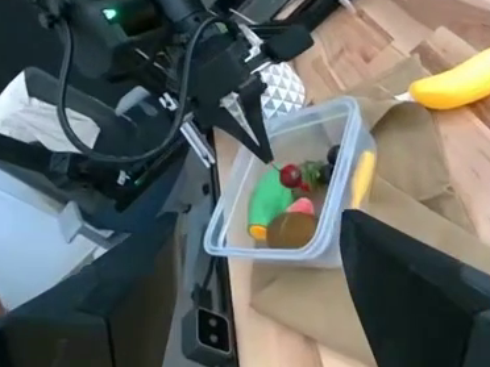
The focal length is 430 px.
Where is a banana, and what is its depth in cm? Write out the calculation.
Position in the image: (473, 80)
Edges: (455, 67), (470, 101)
Apparent size = √((470 - 455)² + (101 - 67)²) = 37 px
Real size ≈ 3.3 cm
Depth = focal length · real size / apparent size = 430 · 3.3 / 37 = 38.4 cm
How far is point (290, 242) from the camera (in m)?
0.39
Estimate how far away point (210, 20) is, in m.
0.36
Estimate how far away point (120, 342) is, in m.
0.06
